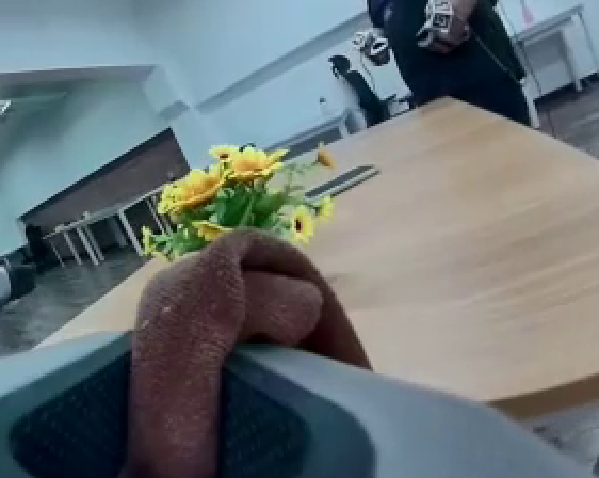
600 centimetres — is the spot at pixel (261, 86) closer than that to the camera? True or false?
True.

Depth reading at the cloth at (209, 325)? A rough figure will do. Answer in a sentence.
It's about 9 centimetres away.

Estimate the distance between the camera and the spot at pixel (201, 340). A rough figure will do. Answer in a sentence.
It's roughly 9 centimetres from the lens.

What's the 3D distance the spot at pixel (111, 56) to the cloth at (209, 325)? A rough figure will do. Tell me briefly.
Somewhere around 343 centimetres.

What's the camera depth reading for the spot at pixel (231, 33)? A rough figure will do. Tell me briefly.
Roughly 293 centimetres from the viewpoint.

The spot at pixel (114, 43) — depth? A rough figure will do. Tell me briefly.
Depth: 248 centimetres.

